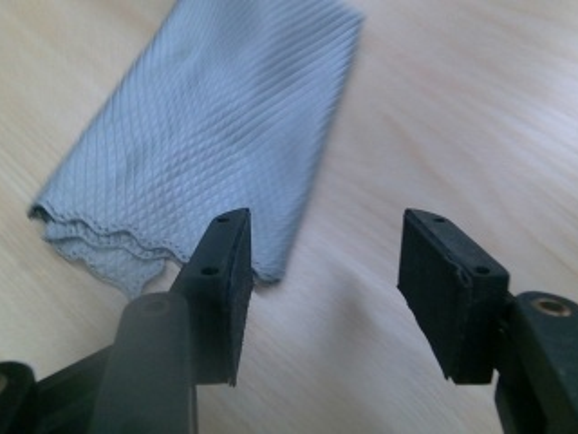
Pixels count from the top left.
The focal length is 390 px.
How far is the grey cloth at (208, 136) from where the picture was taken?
14.1 centimeters.
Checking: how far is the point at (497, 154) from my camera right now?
15.6 centimeters.
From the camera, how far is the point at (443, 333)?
8.0 centimeters.
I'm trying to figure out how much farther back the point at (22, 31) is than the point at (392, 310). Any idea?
2.3 centimeters.
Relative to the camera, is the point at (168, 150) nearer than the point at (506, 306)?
No.
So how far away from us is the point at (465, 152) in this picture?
15.5 centimeters.
